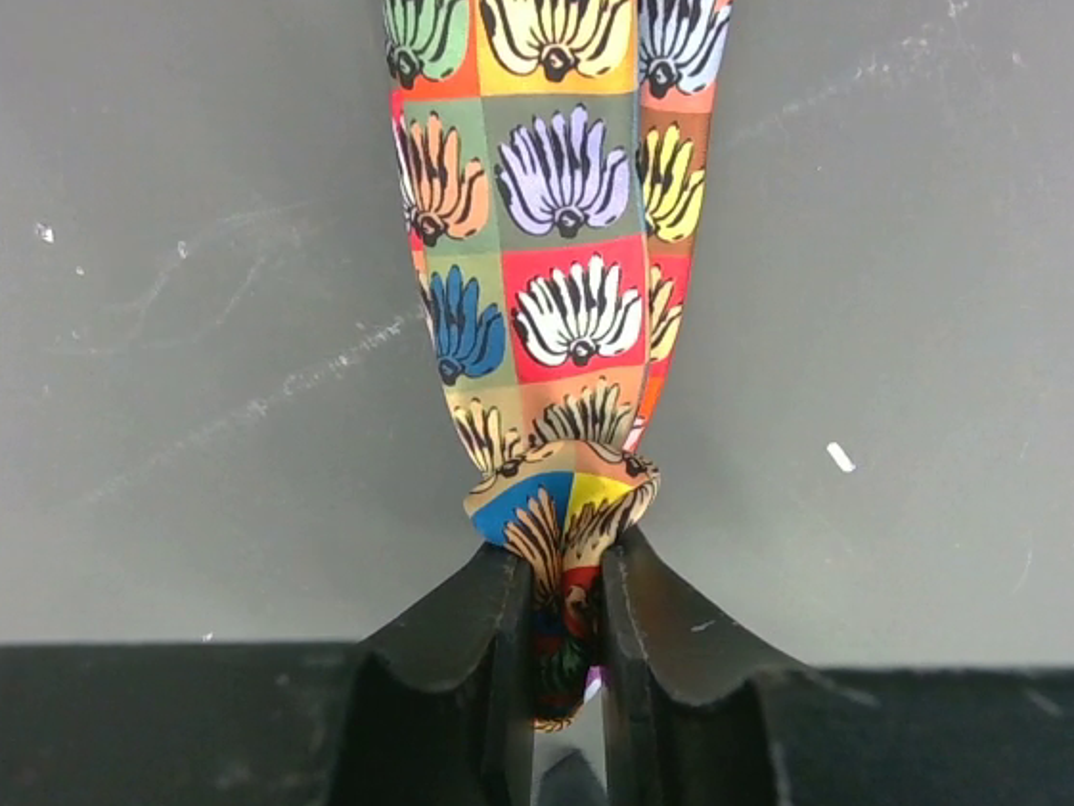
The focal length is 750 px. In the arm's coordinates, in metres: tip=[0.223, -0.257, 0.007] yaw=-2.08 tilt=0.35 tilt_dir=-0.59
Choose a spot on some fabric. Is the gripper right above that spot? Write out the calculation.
Fabric: pixel (556, 79)
Spot straight below the gripper: (567, 516)
Gap right in the picture ≈ -0.001 m
Gap up in the picture ≈ 0.081 m
Picture right, in the arm's axes = (cos(yaw), sin(yaw)) = (cos(-2.08), sin(-2.08)) = (-0.487, -0.873)
Picture up, in the arm's axes = (-sin(yaw), cos(yaw)) = (0.873, -0.487)
Move = gap right · picture right + gap up · picture up = -0.001 · (-0.487, -0.873) + 0.081 · (0.873, -0.487) = (0.071, -0.039) m
New position = tip + move = (0.223, -0.257) + (0.071, -0.039) = (0.294, -0.296) m
Distance to move = √(0.071² + (-0.039)²) = 0.081 m
Lined up (within 0.02 m)? 0.081 ≥ 0.02, so no
